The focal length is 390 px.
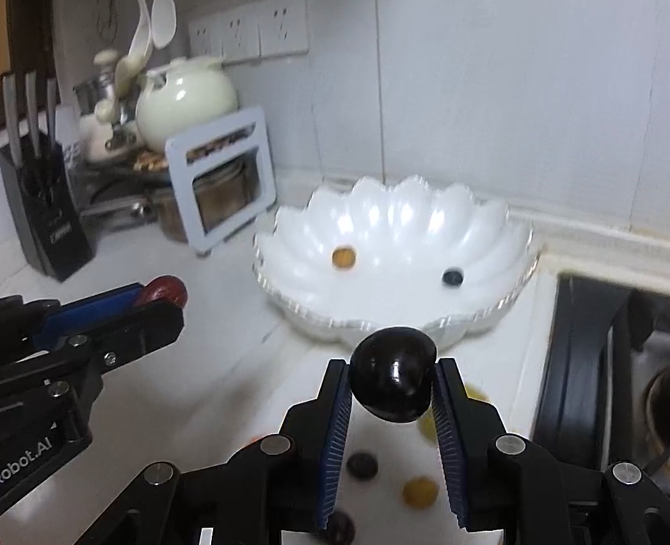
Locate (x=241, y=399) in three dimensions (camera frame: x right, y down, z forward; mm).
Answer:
(-82, 108, 320)

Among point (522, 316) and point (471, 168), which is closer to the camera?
point (522, 316)

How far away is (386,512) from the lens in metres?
0.224

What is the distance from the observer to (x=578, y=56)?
31.9 centimetres

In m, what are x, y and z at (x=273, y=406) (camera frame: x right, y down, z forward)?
(-0.053, 0.110, 0.311)

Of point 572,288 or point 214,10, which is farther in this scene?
point 214,10

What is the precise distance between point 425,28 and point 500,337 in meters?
0.360

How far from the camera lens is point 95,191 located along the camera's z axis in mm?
699

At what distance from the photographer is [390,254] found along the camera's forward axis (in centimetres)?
46.6

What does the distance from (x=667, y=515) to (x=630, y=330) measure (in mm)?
299

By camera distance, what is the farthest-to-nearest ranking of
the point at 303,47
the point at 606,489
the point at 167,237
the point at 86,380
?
1. the point at 167,237
2. the point at 303,47
3. the point at 86,380
4. the point at 606,489

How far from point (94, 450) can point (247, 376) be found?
0.542 ft

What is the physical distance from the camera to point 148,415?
0.309 meters

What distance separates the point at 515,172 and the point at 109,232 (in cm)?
68.8

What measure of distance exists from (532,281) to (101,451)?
1.545 feet

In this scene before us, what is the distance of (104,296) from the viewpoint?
145mm

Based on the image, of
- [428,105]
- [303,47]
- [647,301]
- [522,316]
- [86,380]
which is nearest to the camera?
[86,380]

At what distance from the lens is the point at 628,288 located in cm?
35.6

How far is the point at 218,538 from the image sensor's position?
0.171ft

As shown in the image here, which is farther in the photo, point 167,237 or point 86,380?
point 167,237

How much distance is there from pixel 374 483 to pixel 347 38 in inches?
19.54

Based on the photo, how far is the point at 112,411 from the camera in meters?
0.314

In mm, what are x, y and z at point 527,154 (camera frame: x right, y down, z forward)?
(227, -142, 416)
